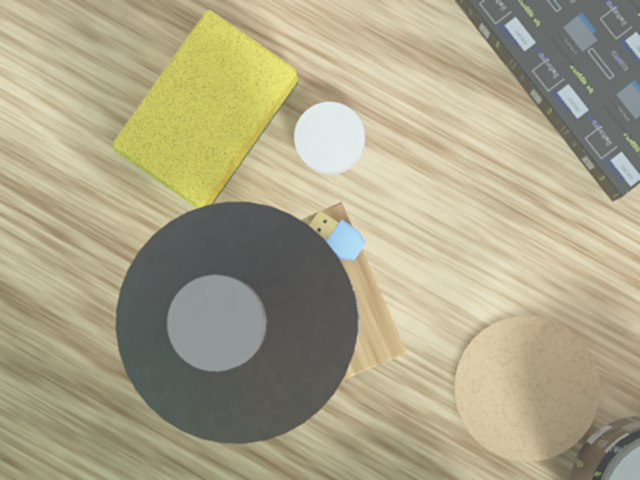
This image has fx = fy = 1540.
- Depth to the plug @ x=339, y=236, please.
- 0.785 m.
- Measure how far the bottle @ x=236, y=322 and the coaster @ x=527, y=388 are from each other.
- Estimated: 0.503 m.
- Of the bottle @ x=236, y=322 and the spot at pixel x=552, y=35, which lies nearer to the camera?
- The bottle @ x=236, y=322, it seems.
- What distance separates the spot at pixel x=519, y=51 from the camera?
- Its depth is about 0.932 m.
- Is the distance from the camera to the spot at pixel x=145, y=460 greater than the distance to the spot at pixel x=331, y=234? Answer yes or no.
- Yes
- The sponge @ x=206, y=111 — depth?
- Estimated at 0.937 m.
